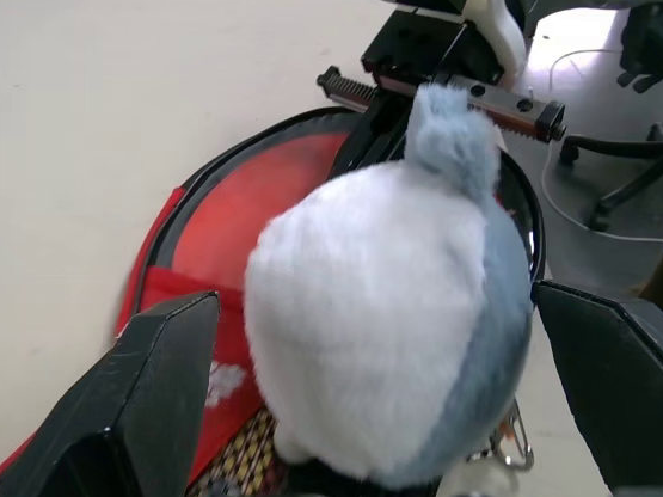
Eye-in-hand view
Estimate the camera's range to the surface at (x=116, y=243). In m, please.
Approximately 0.224 m.
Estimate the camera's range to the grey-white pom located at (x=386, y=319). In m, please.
Approximately 0.079 m.
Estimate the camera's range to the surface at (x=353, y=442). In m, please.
Approximately 0.086 m.
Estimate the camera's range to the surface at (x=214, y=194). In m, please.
Approximately 0.227 m.
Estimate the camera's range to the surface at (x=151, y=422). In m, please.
Approximately 0.065 m.
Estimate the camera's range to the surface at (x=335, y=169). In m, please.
Approximately 0.183 m.
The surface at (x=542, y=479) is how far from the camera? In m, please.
About 0.148 m.
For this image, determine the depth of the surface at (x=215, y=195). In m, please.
I'd estimate 0.226 m.
